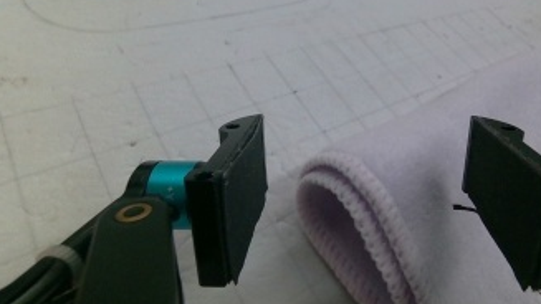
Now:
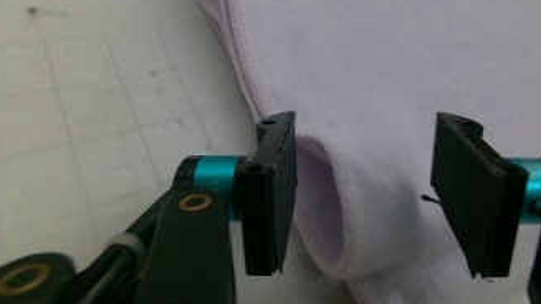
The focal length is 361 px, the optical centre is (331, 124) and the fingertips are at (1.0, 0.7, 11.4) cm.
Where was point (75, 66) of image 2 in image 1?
[39, 146]
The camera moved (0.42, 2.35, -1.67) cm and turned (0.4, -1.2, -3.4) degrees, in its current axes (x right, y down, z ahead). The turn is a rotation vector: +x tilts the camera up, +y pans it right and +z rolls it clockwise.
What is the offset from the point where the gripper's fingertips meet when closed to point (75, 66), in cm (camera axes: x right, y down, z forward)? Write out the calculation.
Same point in image 1: (39, 146)
Lens distortion: small
Corrected for the turn = (39, 146) rotated by (-0.4, 1.2, 3.4) degrees = (50, 131)
Parallax in y = 131 - 66 = 65 px
Pixels from centre = 131 - 124 = 7 px
Depth = (focal length * move down - pixels from centre * move ahead) / parallax = (361 * 2.35 - 7 * (-1.67)) / 65 = (848.35 - (-11.69)) / 65 = 860.04 / 65 = 13.2 cm
Right of the camera = (x - centre x) * depth / focal length = (75 - 331) * 13.2 / 361 = -9.4 cm
Down from the camera = (y - centre y) * depth / focal length = (66 - 124) * 13.2 / 361 = -2.1 cm
From the fingertips = (right, down, depth) - fingertips = (-9.4, -2.1, 13.2) - (1.0, 0.7, 11.4) = (-10.4, -2.8, 1.8) cm
Between the fingers? no
